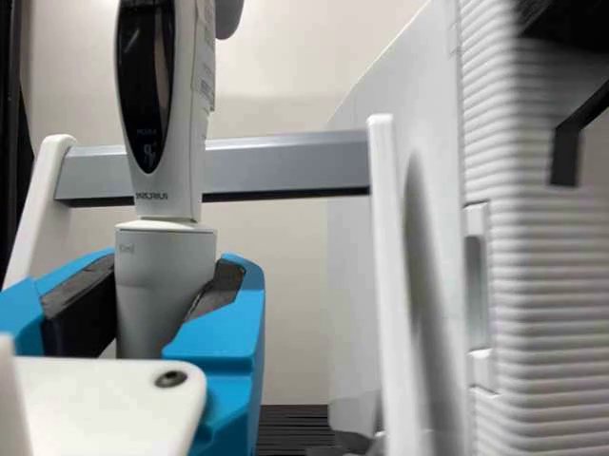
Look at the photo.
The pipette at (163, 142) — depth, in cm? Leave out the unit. 11.3
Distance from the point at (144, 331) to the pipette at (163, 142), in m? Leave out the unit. 0.051
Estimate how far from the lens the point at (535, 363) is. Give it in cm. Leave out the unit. 22.5
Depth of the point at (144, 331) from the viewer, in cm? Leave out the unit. 11.1
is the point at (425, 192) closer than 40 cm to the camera yes
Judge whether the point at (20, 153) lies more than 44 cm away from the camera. yes
